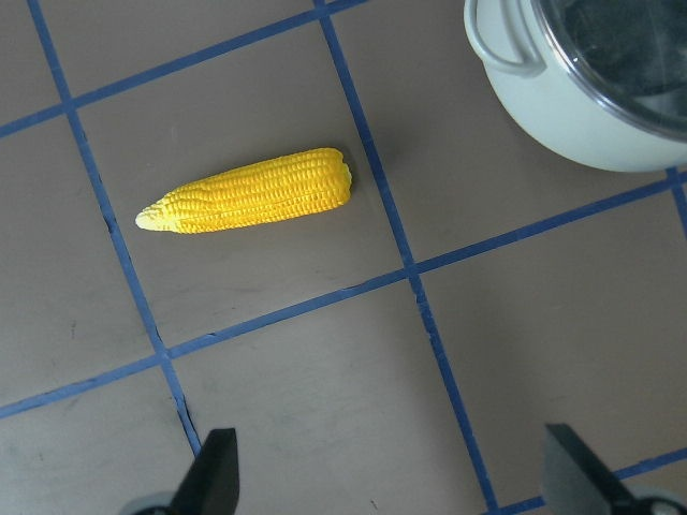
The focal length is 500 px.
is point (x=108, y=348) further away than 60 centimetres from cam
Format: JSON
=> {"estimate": false}
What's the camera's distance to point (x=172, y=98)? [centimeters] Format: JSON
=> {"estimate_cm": 43.7}
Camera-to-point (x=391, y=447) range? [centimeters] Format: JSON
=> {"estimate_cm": 45.4}
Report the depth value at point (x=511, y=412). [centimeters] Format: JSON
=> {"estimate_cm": 44.8}
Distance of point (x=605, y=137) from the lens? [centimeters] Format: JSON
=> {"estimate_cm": 32.7}
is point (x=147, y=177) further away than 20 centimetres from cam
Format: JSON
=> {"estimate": true}
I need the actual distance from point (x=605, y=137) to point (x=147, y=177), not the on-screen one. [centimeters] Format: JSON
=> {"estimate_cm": 36.8}
